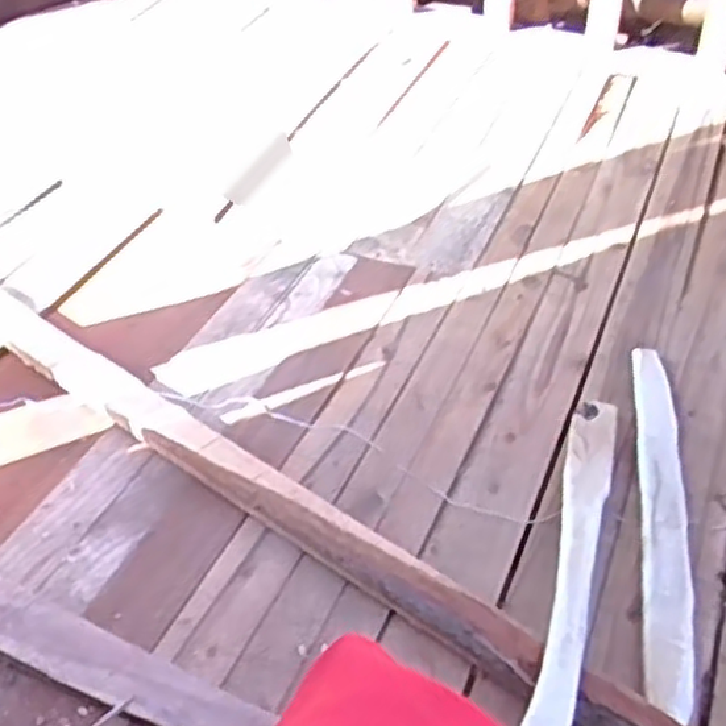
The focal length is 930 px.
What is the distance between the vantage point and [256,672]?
0.790 m

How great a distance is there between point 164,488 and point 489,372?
39.3 centimetres

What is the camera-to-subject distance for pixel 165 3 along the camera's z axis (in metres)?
2.021

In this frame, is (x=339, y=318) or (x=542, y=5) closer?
(x=339, y=318)

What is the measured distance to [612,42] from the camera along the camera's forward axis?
1.685 metres

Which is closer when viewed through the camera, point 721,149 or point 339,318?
point 339,318

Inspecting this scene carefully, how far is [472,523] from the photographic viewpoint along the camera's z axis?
919 millimetres

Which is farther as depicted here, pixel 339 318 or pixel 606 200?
pixel 606 200

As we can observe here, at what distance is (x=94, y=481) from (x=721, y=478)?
653 millimetres

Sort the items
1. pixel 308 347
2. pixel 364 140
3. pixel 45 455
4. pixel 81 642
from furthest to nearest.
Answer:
pixel 364 140 → pixel 308 347 → pixel 45 455 → pixel 81 642

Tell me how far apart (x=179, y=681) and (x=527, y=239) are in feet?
2.573

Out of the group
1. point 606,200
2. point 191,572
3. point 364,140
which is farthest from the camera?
point 364,140

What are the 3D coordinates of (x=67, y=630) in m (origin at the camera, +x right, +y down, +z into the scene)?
(-0.251, 0.227, 0.800)

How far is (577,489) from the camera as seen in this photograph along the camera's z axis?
0.914m

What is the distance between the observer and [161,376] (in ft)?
3.615

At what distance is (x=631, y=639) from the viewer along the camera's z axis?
0.813m

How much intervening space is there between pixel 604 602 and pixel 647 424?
239 millimetres

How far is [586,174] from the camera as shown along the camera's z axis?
1.426 metres

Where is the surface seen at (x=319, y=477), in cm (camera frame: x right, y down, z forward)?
(-4.4, 11.7, 95.3)

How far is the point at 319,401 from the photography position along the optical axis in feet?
3.424

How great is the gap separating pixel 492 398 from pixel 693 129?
2.519 ft

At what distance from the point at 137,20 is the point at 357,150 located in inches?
31.23

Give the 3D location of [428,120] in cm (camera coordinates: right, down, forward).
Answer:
(11.3, -41.4, 160.4)
